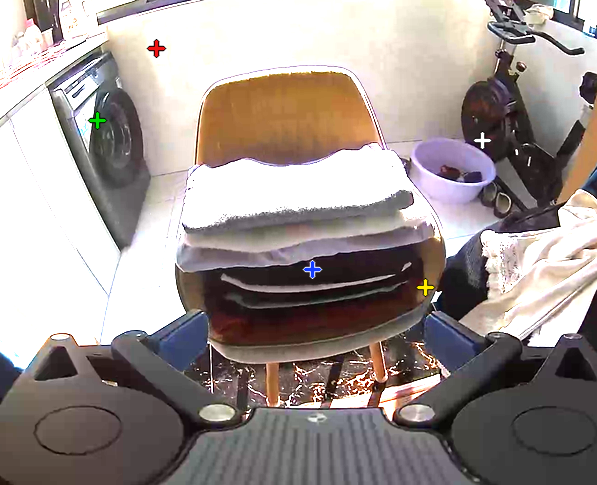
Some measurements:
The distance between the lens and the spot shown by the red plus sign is 1349 millimeters.
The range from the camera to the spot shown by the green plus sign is 1161 millimeters.
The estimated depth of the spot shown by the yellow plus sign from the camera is 639 millimeters.
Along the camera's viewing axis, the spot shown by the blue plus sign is 622 millimeters out.
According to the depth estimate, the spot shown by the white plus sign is 1569 millimeters from the camera.
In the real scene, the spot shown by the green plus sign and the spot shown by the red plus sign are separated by 482 millimeters, point to point.
